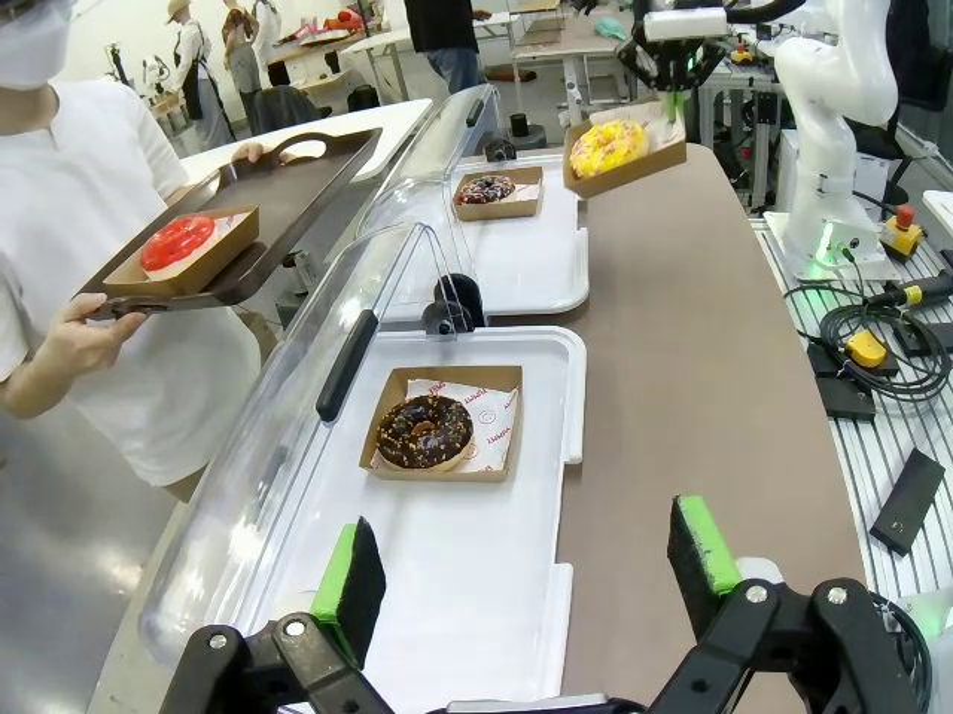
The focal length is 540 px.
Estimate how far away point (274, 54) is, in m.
3.85
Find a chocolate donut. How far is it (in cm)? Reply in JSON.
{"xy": [425, 432], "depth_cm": 51.0}
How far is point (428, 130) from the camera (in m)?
0.69
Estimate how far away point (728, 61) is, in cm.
208.2
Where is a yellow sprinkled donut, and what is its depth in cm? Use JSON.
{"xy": [611, 145], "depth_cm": 54.7}
